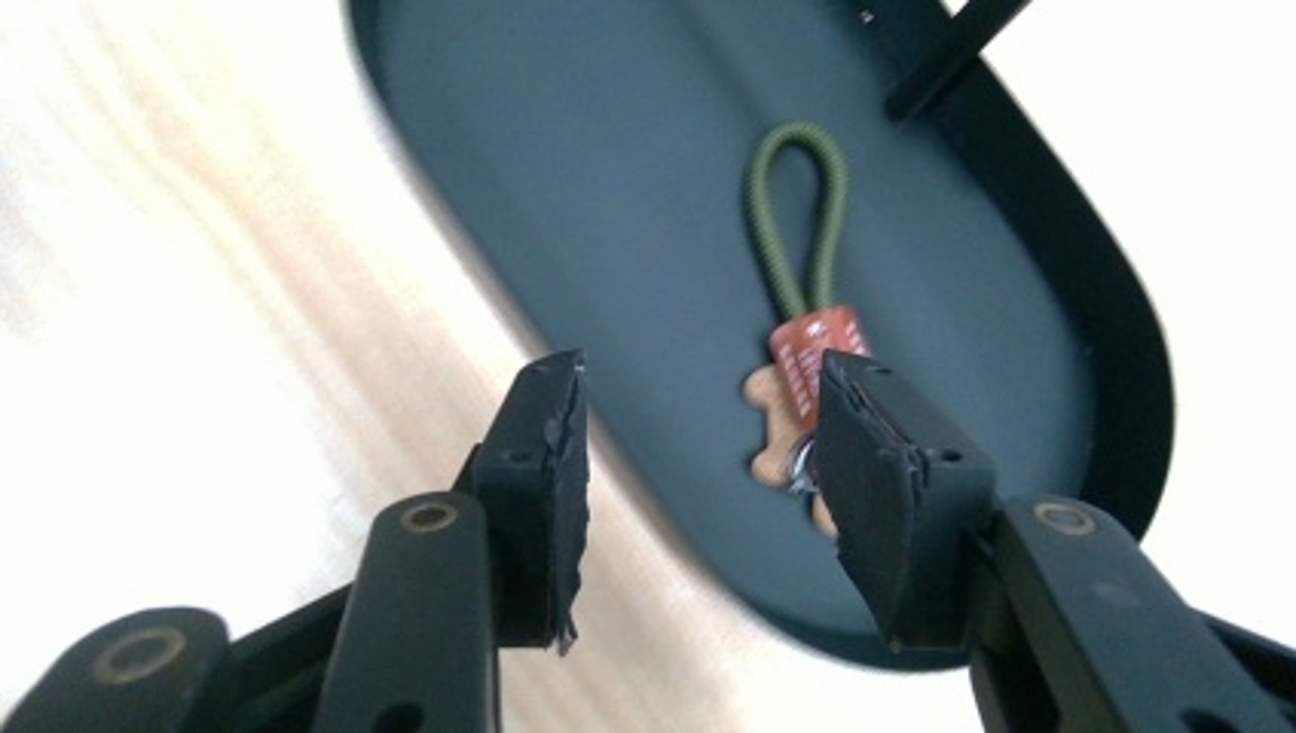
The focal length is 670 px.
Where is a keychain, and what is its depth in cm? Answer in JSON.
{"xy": [820, 325], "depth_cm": 21.1}
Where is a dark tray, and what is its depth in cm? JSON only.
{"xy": [582, 111], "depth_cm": 21.6}
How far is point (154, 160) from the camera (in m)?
0.206
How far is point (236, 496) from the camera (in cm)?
20.0
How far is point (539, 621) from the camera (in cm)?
7.7
